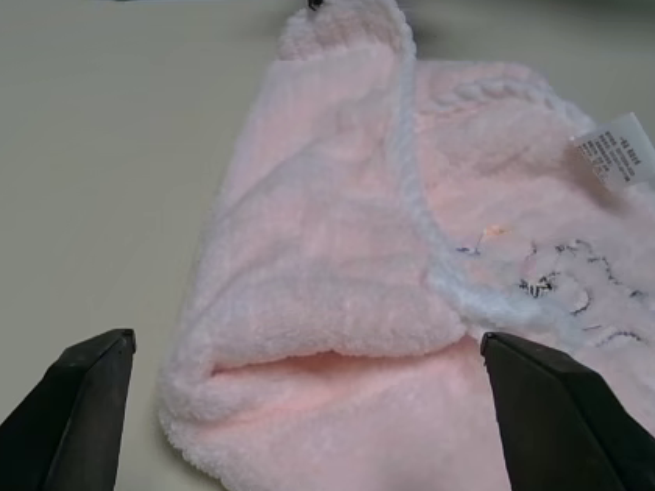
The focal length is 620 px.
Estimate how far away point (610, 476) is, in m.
0.076
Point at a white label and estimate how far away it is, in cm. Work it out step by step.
Location: (616, 153)
Endpoints: (602, 125), (634, 183)
Span in the image = √((634 - 602)² + (183 - 125)²) = 66 px
True span ≈ 2.5 cm
Depth = focal length · true span / span in the image = 620 · 2.5 / 66 = 23.5 cm
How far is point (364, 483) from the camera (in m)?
0.177
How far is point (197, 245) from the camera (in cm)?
25.6
